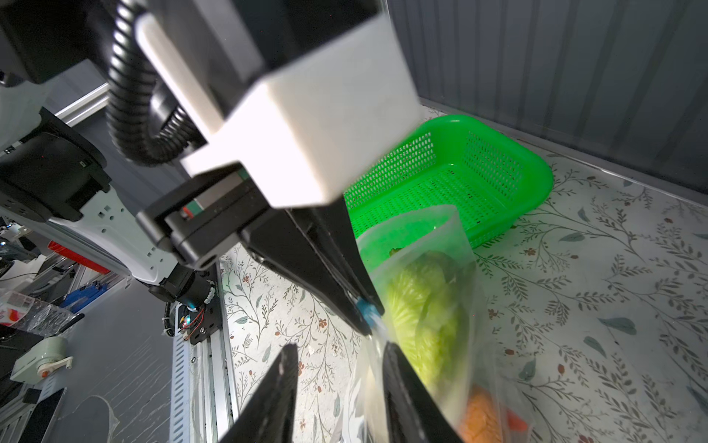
What's the range from the camera to the bright green basket at (460,172)?
a: 52 cm b: 29 cm
a
please estimate depth for pixel (292,52)
a: 11 cm b: 18 cm c: 6 cm d: 4 cm
d
Depth reading at pixel (632,188)?
a: 81 cm b: 18 cm c: 38 cm d: 172 cm
c
Is pixel (81,108) in excess of 100 cm from the lens?
a: No b: Yes
a
Give me the depth of pixel (404,191).
a: 55 cm b: 462 cm c: 227 cm d: 111 cm
a
